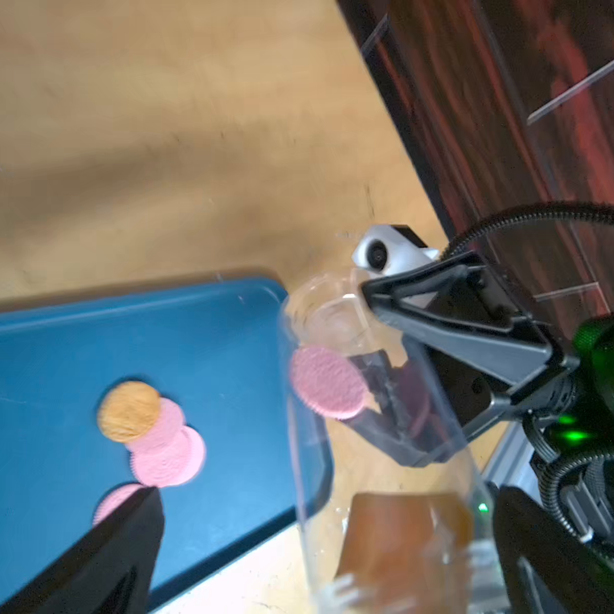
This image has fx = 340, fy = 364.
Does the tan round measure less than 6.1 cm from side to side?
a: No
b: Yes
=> b
